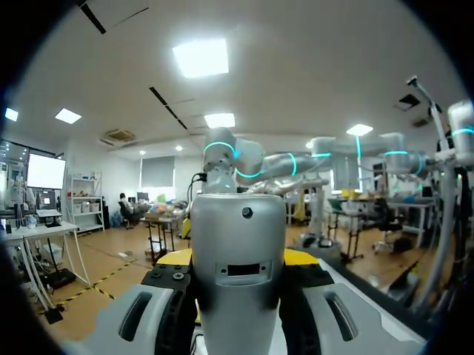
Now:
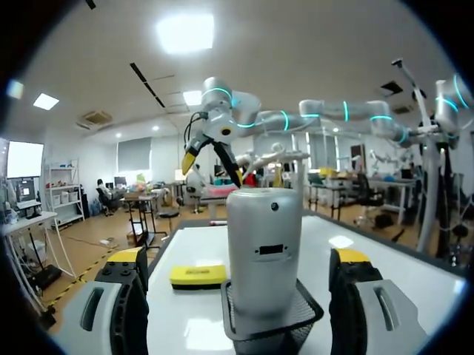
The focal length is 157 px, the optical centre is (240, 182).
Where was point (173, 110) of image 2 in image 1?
[196, 132]
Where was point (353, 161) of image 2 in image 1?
[375, 181]
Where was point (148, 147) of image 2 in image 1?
[172, 166]
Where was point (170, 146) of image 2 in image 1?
[194, 165]
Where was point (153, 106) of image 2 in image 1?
[176, 127]
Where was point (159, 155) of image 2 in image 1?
[183, 174]
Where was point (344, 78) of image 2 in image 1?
[362, 96]
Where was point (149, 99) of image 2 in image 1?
[171, 121]
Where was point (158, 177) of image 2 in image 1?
[182, 195]
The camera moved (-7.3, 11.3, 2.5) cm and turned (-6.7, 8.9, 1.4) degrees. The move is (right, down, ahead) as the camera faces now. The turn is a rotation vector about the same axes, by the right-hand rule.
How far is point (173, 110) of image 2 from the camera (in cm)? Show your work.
In image 1: (196, 132)
Lens distortion: too large to triangulate
Estimated depth ≈ 330.6 cm
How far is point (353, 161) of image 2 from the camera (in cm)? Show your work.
In image 1: (375, 181)
Lens distortion: too large to triangulate
Estimated depth ≈ 455.7 cm
